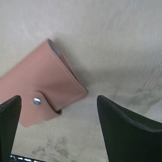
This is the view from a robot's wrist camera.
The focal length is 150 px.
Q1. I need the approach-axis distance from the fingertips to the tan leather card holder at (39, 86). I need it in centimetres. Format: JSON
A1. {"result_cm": 1.9}

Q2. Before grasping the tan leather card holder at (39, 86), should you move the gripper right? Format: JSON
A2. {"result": false}

